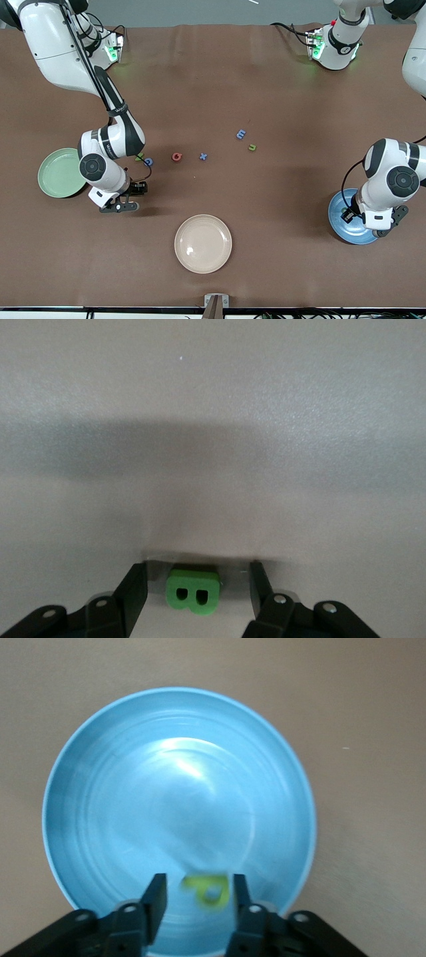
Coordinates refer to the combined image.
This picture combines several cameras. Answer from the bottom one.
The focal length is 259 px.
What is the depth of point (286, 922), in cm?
11.2
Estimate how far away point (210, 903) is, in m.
0.207
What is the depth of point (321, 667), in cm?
19.6
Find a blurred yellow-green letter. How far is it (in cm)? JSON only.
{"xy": [207, 889], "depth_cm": 20.7}
